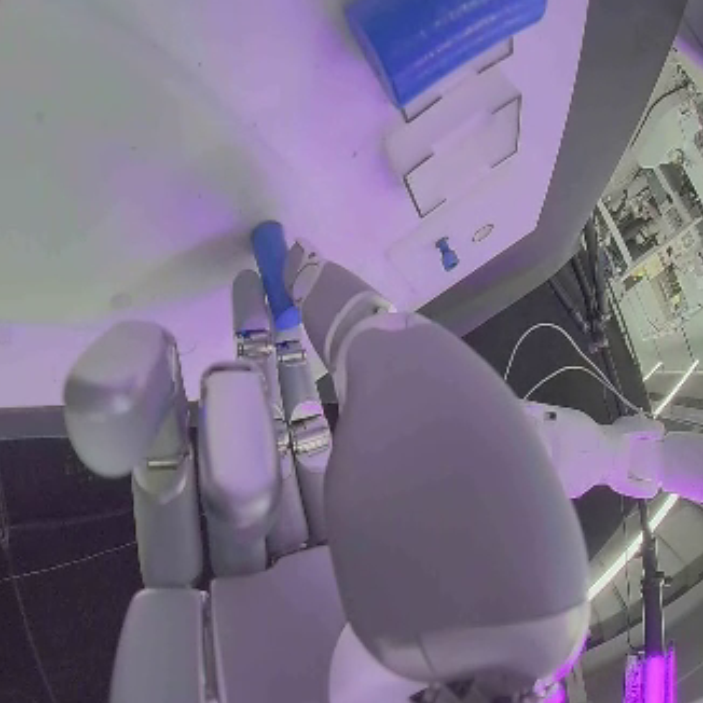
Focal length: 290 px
Q1. closer one? point [380, 100] / point [404, 218]
A1. Point [380, 100].

Q2. So how far away from us is point [557, 283] in this picture?
A2. 25.4 inches.

Q3. Please tell me the depth of point [359, 117] as seen from the camera.
A3. 4.4 inches.

